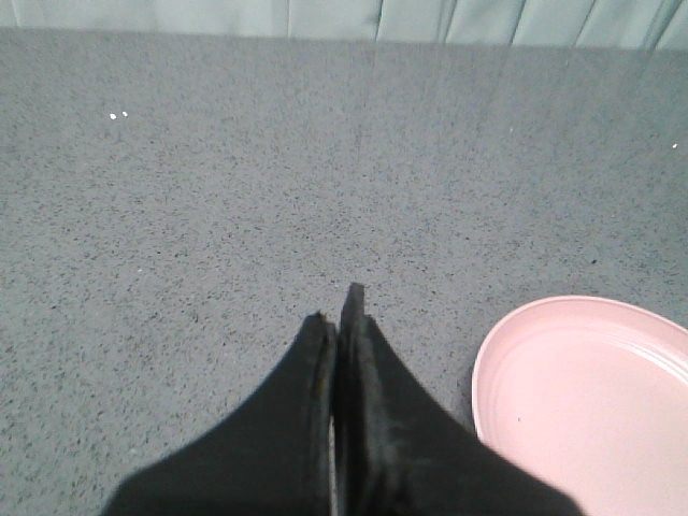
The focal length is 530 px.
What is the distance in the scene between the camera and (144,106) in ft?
1.80

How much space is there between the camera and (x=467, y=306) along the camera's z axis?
0.40 meters

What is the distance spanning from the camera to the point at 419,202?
1.590 feet

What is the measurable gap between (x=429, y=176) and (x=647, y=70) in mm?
419

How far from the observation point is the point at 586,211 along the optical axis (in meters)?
0.50

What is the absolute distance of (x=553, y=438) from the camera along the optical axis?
0.33m

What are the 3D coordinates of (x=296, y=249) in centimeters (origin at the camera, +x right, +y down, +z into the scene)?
(-4.0, 1.3, 43.0)

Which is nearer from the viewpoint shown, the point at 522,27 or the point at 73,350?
the point at 73,350

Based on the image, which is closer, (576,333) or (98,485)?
(98,485)

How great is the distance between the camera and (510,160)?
1.789ft

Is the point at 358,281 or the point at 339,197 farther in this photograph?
the point at 339,197

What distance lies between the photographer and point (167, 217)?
441 millimetres

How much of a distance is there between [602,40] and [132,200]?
0.67m

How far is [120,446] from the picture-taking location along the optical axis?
30.8 cm

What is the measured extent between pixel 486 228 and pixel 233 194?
0.23m

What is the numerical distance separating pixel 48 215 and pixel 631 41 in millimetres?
773

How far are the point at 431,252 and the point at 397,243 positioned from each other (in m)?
0.03

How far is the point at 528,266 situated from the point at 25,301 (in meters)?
0.38

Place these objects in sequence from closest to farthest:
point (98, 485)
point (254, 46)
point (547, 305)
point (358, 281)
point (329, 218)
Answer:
point (98, 485)
point (547, 305)
point (358, 281)
point (329, 218)
point (254, 46)

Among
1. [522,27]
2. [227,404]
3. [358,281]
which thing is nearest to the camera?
[227,404]

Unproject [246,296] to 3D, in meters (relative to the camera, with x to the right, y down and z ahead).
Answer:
(-0.073, 0.046, 0.392)

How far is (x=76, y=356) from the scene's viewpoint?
0.34m

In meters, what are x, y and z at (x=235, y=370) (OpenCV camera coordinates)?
(-0.072, 0.090, 0.348)
